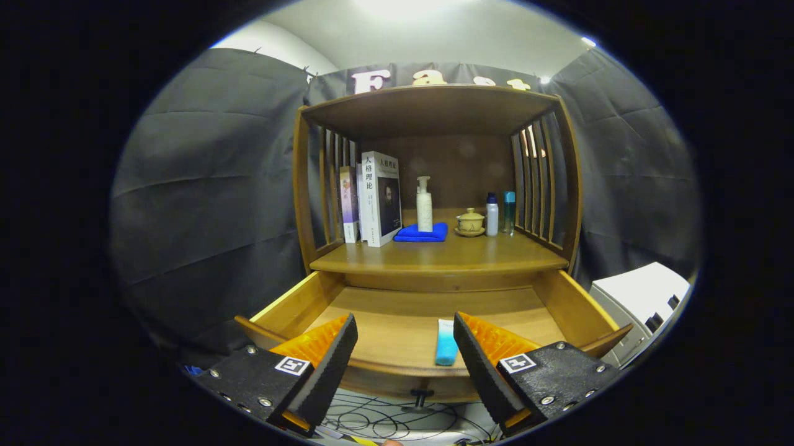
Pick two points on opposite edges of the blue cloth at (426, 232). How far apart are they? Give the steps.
Actual span ≈ 13.3 cm
Edges: (398, 232), (447, 232)
Span in pixels = 447 - 398 = 49 px
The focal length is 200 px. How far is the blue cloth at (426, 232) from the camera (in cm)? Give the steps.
Distance from the camera = focal length · actual span / span in pixels = 200 · 13.3 / 49 = 54.3 cm
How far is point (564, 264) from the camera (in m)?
0.29
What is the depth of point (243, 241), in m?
0.72
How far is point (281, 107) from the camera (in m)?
0.84
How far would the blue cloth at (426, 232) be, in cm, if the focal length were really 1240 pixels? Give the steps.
Distance from the camera = focal length · actual span / span in pixels = 1240 · 13.3 / 49 = 336.6 cm
